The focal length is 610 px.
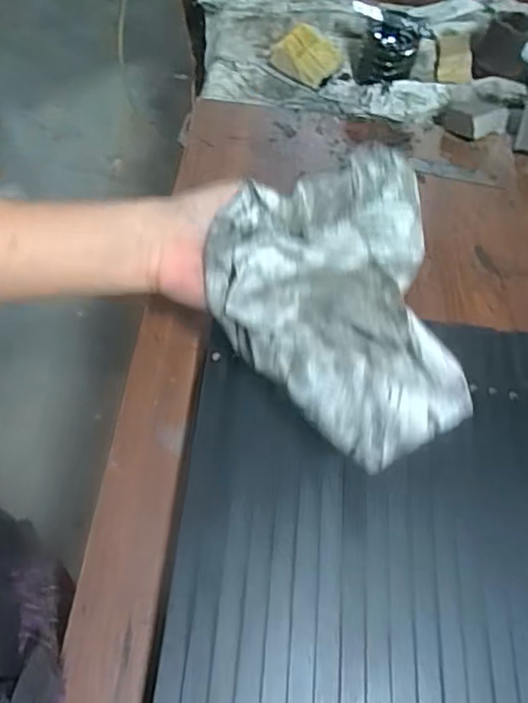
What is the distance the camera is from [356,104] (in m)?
0.68

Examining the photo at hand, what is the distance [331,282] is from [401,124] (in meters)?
0.36

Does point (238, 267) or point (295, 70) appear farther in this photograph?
point (295, 70)

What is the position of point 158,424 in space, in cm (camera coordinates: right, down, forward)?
(-8.3, 5.3, 49.2)

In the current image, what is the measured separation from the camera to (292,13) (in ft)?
2.42

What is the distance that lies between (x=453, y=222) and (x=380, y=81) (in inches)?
7.93

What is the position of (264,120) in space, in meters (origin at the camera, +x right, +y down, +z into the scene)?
(0.000, -0.258, 0.640)

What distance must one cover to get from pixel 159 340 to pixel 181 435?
0.281 ft

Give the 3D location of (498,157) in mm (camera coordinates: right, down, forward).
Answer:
(254, -213, 630)

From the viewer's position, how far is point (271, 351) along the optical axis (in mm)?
390

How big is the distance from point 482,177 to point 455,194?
4.0cm

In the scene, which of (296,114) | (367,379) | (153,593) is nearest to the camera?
(367,379)

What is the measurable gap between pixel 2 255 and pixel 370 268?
0.23 metres

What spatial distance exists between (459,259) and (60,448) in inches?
44.78

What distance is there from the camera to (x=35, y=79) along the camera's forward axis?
1.98 meters

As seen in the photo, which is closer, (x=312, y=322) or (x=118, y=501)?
(x=312, y=322)

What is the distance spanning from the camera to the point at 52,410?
4.811ft

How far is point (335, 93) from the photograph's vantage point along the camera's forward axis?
684 mm

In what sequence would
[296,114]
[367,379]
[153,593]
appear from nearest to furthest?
[367,379] → [153,593] → [296,114]

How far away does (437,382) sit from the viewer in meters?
0.38

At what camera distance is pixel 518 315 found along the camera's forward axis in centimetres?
54.5

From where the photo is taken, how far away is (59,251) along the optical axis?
0.36 metres
